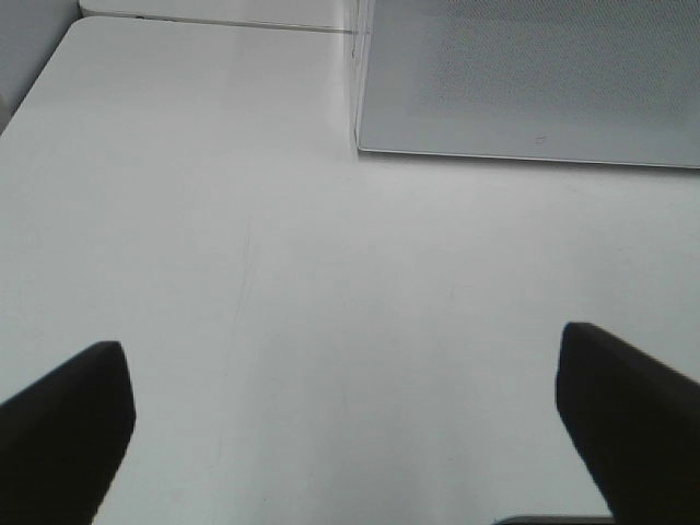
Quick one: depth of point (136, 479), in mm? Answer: 337 mm
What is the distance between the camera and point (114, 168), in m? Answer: 0.510 m
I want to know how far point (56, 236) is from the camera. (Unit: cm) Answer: 45.4 cm
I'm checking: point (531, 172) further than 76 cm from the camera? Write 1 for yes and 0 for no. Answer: 0
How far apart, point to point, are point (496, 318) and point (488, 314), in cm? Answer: 0.7 cm
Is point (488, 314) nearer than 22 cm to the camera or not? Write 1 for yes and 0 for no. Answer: 0
